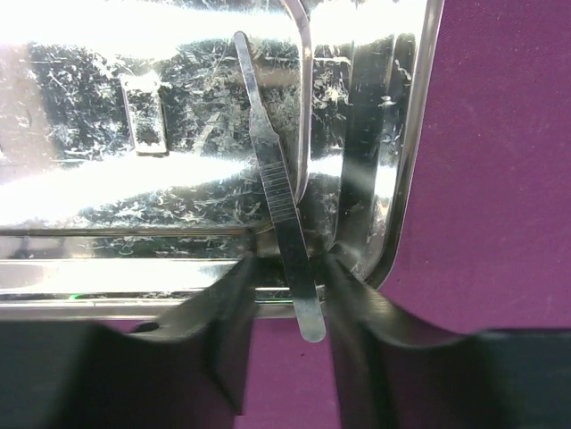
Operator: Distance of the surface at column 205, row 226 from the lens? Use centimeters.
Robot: 14.2 cm
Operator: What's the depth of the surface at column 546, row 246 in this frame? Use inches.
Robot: 6.1 in
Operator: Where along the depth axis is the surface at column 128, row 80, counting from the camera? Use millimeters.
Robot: 116 mm
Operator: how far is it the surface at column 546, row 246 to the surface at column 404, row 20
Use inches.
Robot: 4.6 in
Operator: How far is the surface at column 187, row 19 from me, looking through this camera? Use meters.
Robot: 0.109 m
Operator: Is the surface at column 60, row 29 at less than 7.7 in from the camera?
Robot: yep
